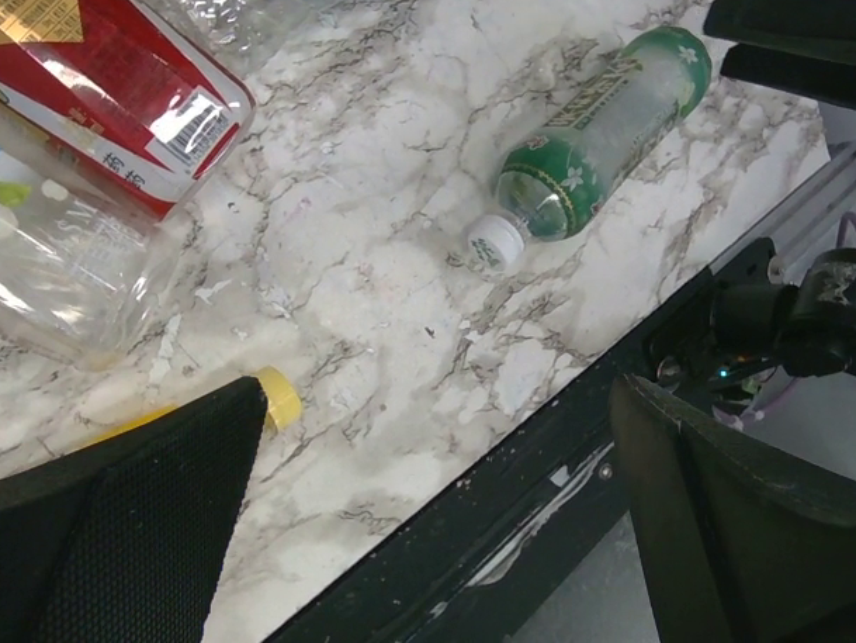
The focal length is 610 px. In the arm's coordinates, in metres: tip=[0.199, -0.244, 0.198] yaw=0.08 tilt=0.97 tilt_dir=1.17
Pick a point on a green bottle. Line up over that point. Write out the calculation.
Green bottle: pixel (569, 165)
Where the gripper would land: (234, 333)
Error right in the picture ≈ 0.171 m
Error up in the picture ≈ 0.092 m
Picture right, in the arm's axes = (cos(yaw), sin(yaw)) = (cos(0.08), sin(0.08)) = (0.997, 0.080)
Picture up, in the arm's axes = (-sin(yaw), cos(yaw)) = (-0.080, 0.997)
Move = error right × picture right + error up × picture up = 0.171 × (0.997, 0.080) + 0.092 × (-0.080, 0.997) = (0.163, 0.105) m
Target = tip + move = (0.199, -0.244) + (0.163, 0.105) = (0.362, -0.139) m
Distance to move = √(0.163² + 0.105²) = 0.194 m
Already lined up (within 0.02 m)? 0.194 ≥ 0.02, so no
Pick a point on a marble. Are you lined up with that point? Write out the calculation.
Marble: pixel (329, 290)
Where the gripper would land: (234, 333)
Error right in the picture ≈ 0.051 m
Error up in the picture ≈ 0.021 m
Picture right, in the arm's axes = (cos(yaw), sin(yaw)) = (cos(0.08), sin(0.08)) = (0.997, 0.080)
Picture up, in the arm's axes = (-sin(yaw), cos(yaw)) = (-0.080, 0.997)
Move = error right × picture right + error up × picture up = 0.051 × (0.997, 0.080) + 0.021 × (-0.080, 0.997) = (0.049, 0.025) m
Target = tip + move = (0.199, -0.244) + (0.049, 0.025) = (0.248, -0.219) m
Distance to move = √(0.049² + 0.025²) = 0.055 m
Lined up (within 0.02 m)? 0.055 ≥ 0.02, so no
